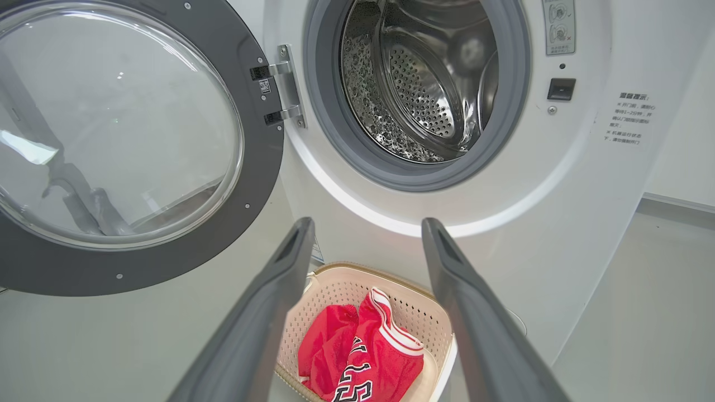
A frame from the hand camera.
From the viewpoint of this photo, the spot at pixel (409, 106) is 69.9 centimeters away.
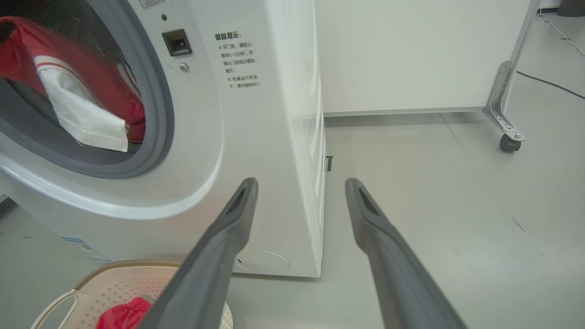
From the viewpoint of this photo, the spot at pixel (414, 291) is 5.8 centimeters away.
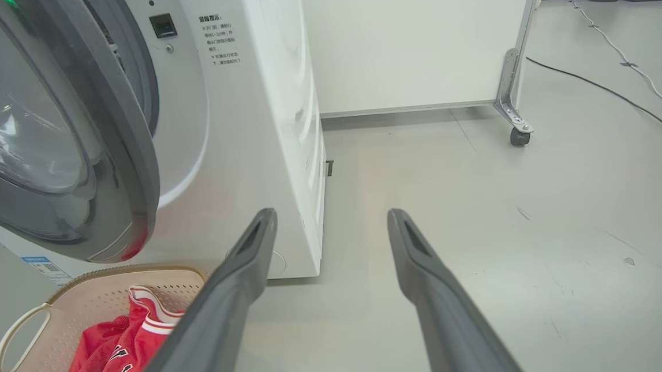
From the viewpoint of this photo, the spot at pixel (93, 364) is 33.0 centimeters away.
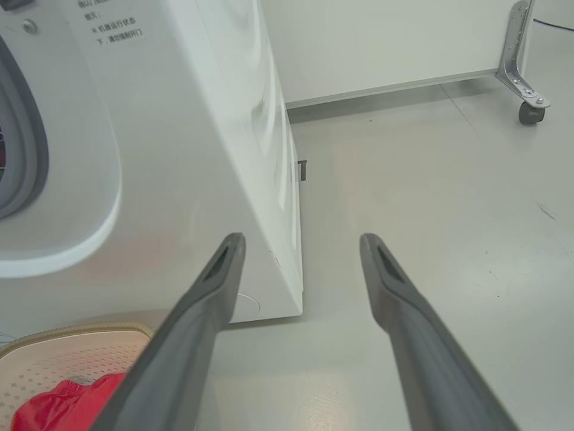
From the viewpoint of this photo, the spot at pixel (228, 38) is 27.8 centimeters away.
